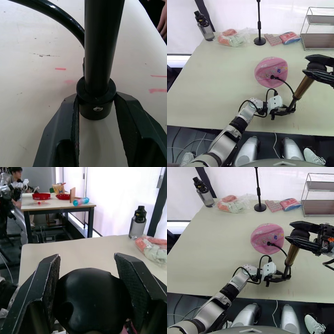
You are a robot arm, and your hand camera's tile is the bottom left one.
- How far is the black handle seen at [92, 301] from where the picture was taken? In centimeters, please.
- 6.7 centimeters from the camera.
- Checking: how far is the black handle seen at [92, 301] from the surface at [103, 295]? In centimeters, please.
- Around 0.6 centimeters, point to point.
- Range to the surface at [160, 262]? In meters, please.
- It's about 0.634 meters away.
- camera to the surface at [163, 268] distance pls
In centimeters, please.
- Roughly 62.1 centimeters from the viewpoint.
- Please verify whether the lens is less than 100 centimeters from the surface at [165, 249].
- yes
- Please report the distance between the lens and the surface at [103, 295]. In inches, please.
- Close to 2.7 inches.
